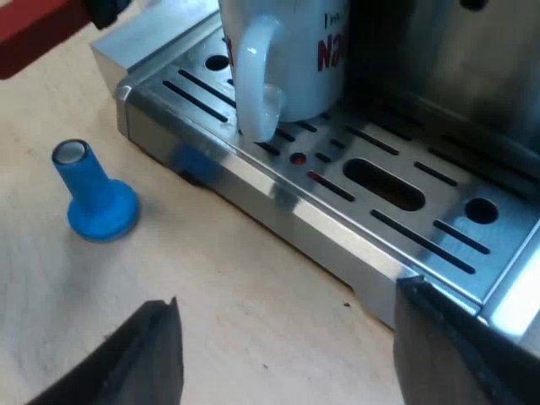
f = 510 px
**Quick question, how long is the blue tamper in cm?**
7.4 cm

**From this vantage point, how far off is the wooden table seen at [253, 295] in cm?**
34.1 cm

